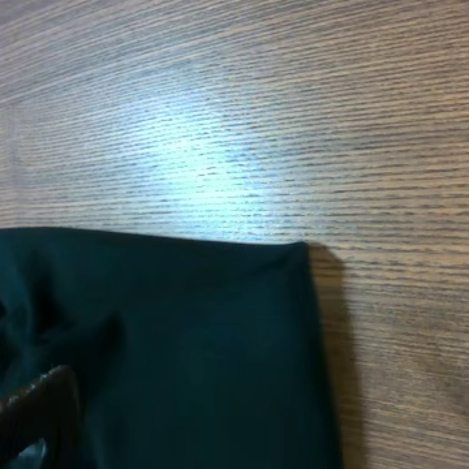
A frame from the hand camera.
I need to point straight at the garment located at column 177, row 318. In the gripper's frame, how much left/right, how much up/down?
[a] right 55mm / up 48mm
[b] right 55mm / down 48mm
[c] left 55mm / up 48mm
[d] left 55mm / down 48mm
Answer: [d]
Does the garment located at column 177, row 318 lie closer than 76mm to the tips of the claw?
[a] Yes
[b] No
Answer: [b]
